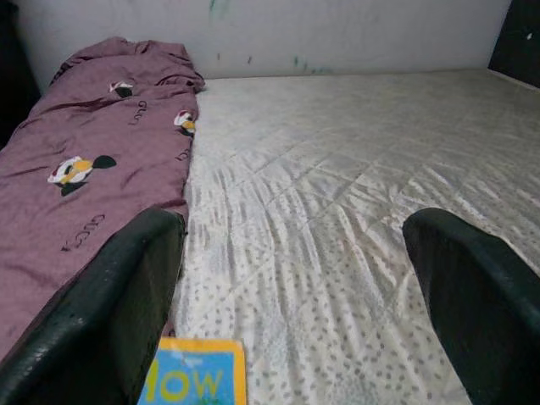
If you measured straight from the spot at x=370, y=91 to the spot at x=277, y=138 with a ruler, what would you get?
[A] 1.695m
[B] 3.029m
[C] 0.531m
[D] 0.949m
C
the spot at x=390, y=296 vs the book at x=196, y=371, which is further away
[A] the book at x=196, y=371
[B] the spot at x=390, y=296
B
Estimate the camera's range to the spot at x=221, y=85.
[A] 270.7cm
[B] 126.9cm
B
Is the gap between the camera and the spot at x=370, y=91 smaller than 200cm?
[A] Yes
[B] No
A
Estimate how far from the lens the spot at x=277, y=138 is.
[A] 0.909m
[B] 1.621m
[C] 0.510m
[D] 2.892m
A
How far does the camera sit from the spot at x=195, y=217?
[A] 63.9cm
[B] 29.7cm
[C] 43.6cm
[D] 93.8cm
A
